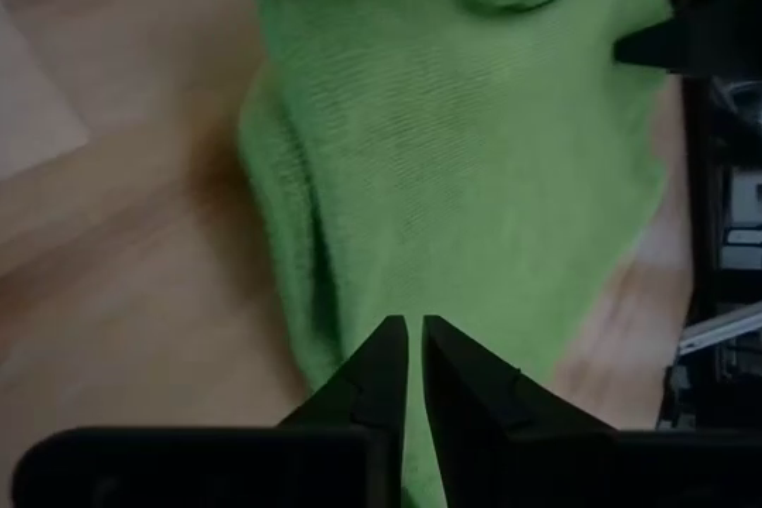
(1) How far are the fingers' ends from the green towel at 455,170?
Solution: About 0.073 metres
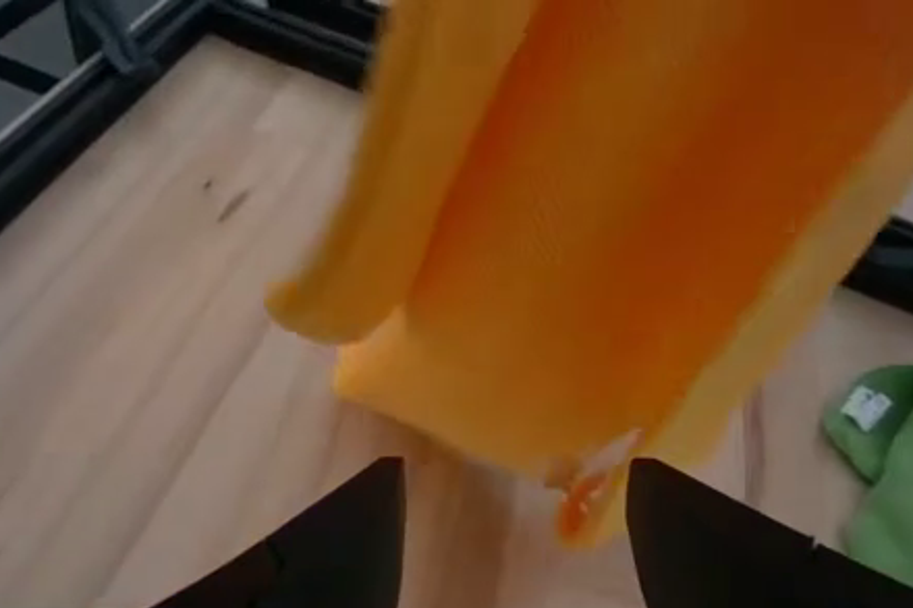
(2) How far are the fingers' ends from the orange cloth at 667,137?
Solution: About 0.082 metres
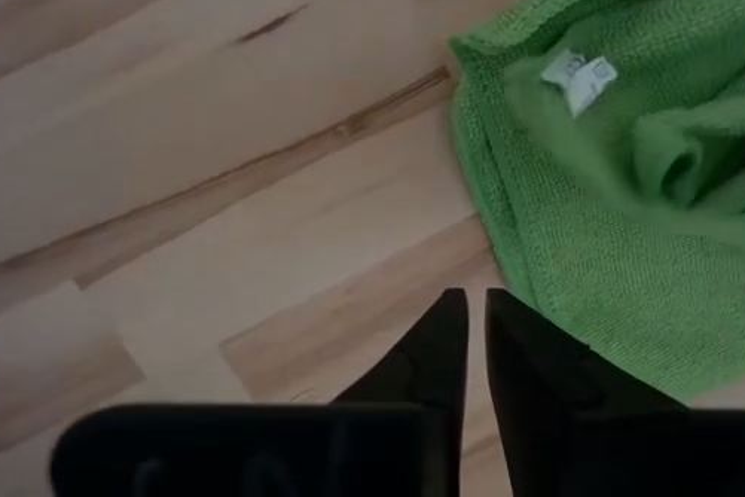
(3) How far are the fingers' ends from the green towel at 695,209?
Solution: About 0.128 metres
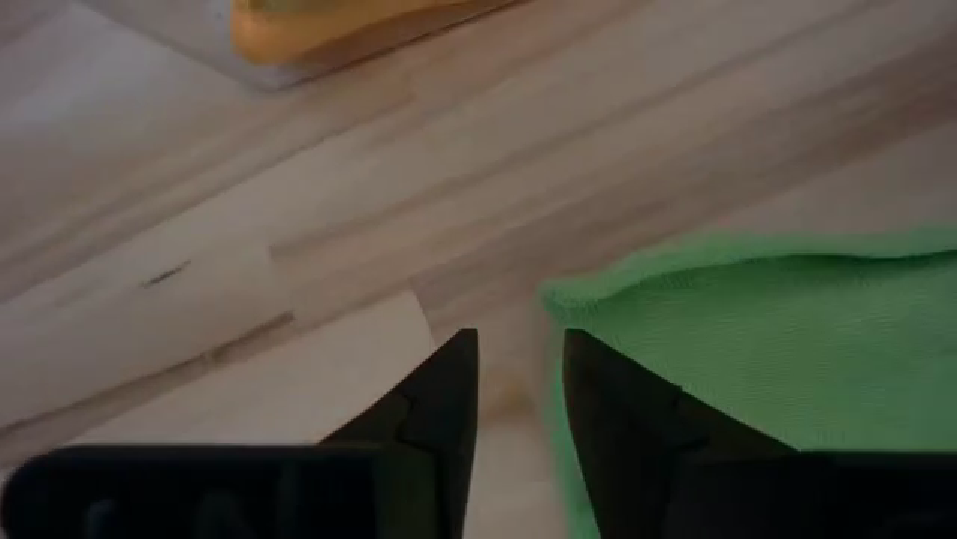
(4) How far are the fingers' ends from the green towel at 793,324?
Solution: About 0.115 metres
